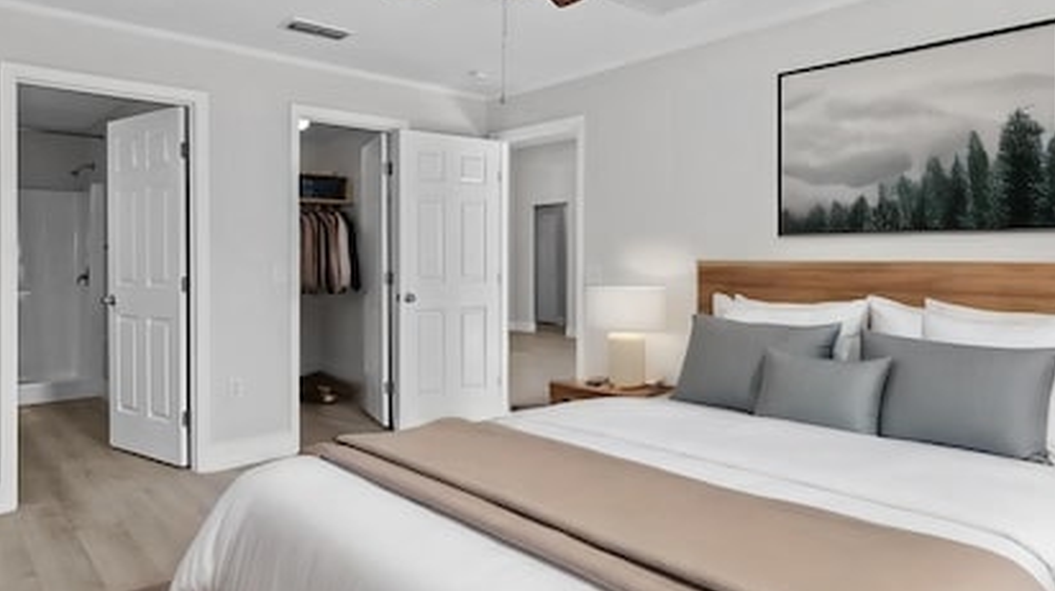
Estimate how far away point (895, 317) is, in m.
3.06
